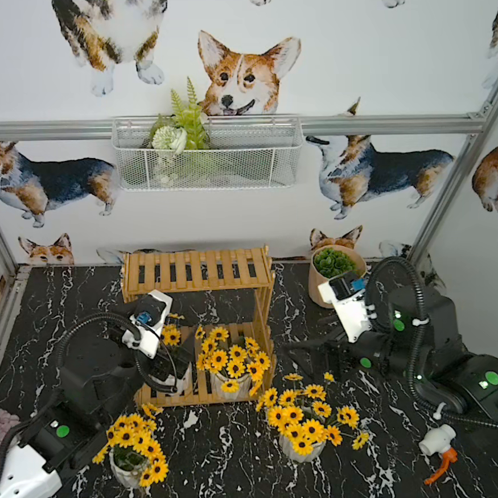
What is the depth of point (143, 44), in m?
0.835
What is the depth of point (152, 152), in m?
0.861
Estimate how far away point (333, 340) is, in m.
0.585
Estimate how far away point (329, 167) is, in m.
1.055
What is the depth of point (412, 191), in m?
1.115
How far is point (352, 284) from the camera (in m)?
0.573
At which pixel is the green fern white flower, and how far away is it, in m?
(185, 128), 0.835 m
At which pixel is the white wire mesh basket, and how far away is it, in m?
(257, 151), 0.860 m
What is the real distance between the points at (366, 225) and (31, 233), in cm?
94.0
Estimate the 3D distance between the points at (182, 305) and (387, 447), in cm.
58.7
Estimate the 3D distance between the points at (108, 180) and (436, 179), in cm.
83.4
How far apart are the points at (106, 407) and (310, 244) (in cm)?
88.1
